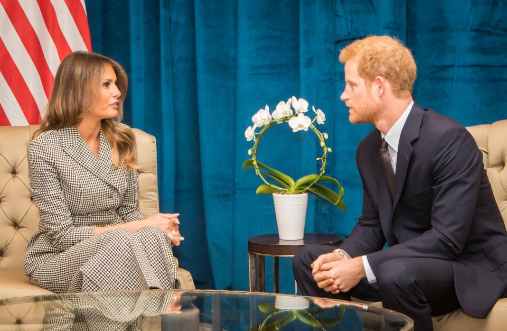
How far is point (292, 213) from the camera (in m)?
4.74
